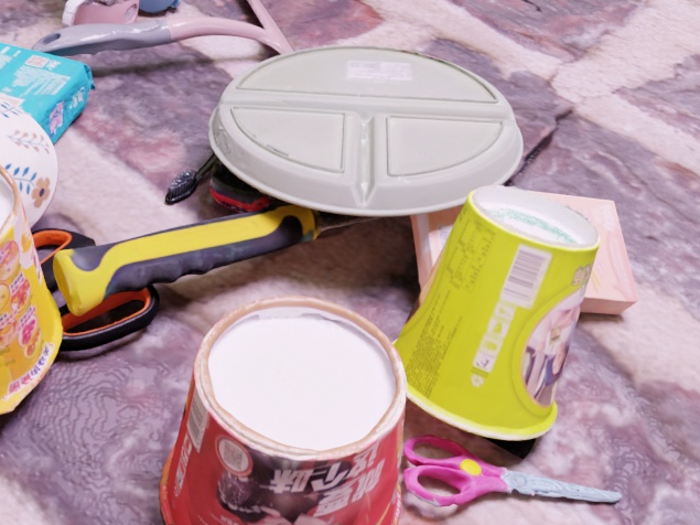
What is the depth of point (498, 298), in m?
0.553
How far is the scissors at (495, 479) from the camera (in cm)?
59.3
